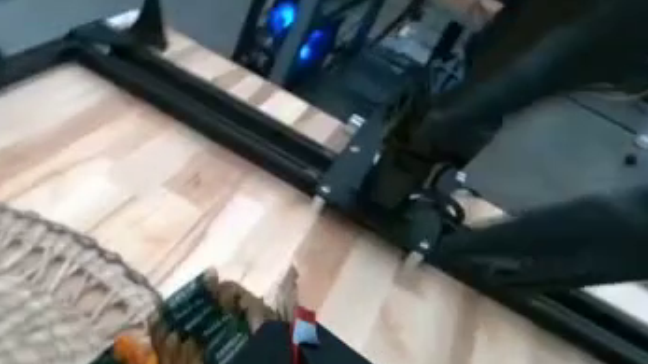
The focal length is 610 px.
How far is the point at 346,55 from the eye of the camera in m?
2.92

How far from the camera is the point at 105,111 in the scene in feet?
1.92

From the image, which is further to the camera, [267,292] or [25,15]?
[25,15]

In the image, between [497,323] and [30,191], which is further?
[497,323]

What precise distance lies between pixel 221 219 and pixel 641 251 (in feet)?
1.26

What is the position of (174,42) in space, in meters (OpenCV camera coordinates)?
(-0.189, -0.176, 0.762)

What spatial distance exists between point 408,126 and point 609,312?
11.43 inches

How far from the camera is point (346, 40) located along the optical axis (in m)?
2.83

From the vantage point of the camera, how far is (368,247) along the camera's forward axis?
58.7 centimetres

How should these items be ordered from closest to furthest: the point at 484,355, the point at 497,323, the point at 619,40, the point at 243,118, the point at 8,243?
the point at 619,40, the point at 8,243, the point at 484,355, the point at 497,323, the point at 243,118

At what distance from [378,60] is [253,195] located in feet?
8.41

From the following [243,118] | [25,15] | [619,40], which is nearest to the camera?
[619,40]

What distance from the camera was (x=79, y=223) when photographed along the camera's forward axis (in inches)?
17.57

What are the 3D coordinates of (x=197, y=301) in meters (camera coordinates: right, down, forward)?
(-0.072, 0.067, 0.331)

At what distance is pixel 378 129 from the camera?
2.402ft

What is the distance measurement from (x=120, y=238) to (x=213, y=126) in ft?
0.66

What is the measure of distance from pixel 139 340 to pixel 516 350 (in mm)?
381

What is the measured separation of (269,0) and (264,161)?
6.446 ft

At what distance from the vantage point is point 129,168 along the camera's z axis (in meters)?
0.53

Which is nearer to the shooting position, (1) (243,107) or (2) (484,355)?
(2) (484,355)

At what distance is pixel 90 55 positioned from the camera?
0.63 metres

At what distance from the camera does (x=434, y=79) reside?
0.53m

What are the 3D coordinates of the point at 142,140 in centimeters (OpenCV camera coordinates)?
(-17.4, -4.0, 57.0)
